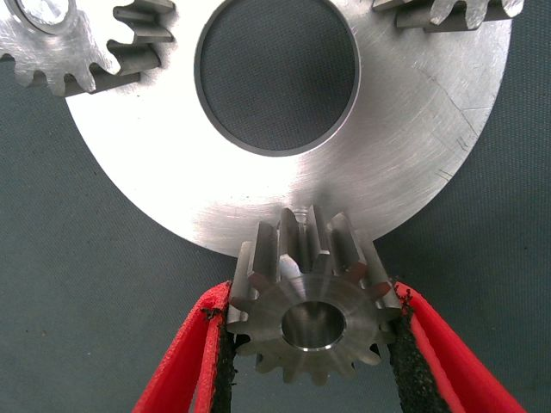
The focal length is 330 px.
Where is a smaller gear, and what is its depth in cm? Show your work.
Pixel: (314, 301)
Opposite edges: (234, 280), (398, 315)
Size in the image = √((398 - 234)² + (315 - 280)²) = 168 px
Actual size ≈ 4.0 cm
Distance from the camera = focal length · actual size / size in the image = 330 · 4.0 / 168 = 7.9 cm
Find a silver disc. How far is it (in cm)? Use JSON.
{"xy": [411, 122], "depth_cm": 10.4}
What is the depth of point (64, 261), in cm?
14.1
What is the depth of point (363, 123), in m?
0.105
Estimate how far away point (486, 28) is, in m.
0.092
